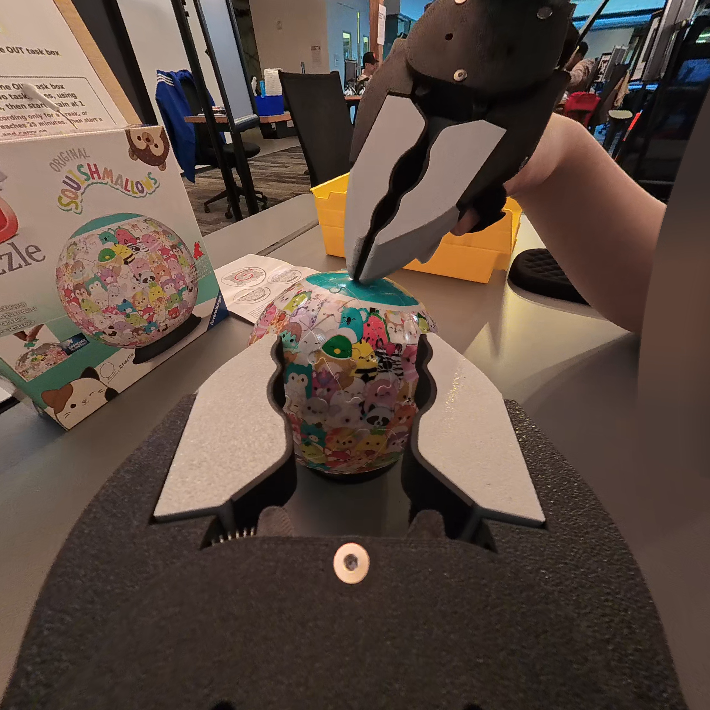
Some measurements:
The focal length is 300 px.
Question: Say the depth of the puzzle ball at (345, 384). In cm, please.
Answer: 13.6

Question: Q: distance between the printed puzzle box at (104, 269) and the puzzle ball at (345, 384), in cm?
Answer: 24.1

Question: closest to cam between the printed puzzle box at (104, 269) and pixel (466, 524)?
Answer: pixel (466, 524)

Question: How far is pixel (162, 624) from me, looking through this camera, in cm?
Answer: 4.2

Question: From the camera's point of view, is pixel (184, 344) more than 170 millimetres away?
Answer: yep

